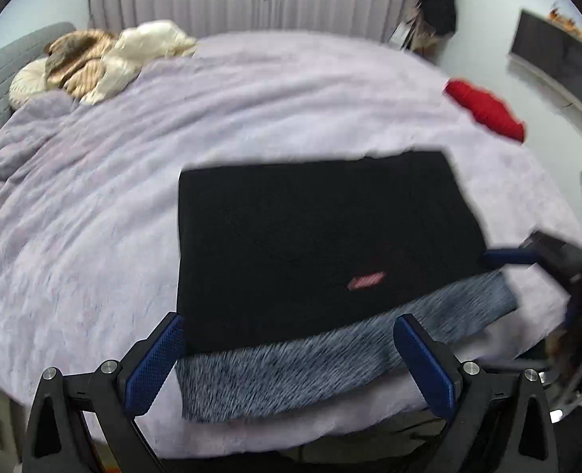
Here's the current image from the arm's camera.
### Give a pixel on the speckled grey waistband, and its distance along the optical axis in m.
<327, 358>, 0.118 m

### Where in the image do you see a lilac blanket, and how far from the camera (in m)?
<87, 210>, 0.243 m

